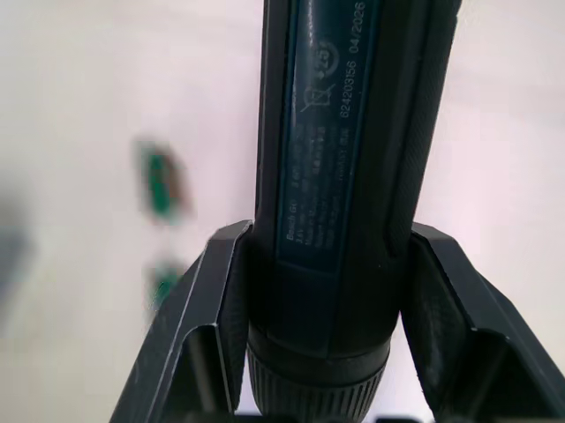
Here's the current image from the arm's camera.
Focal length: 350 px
Is the spot at pixel x=397, y=220 more distant from the camera than 14 centimeters? True or false?
false
What's the distance between the spot at pixel x=295, y=326 and the spot at pixel x=282, y=272?
1.3 centimeters
At what distance from the camera does the spot at pixel x=363, y=125 appear?
6.0 centimeters
What is the distance between the spot at pixel x=387, y=195 and the spot at pixel x=363, y=125, measured point to point?
1.4 centimeters
How far is the spot at pixel x=322, y=149 from the spot at pixel x=357, y=392?
6.0 centimeters
Estimate the camera's range to the spot at pixel x=282, y=272.
7.3 centimeters
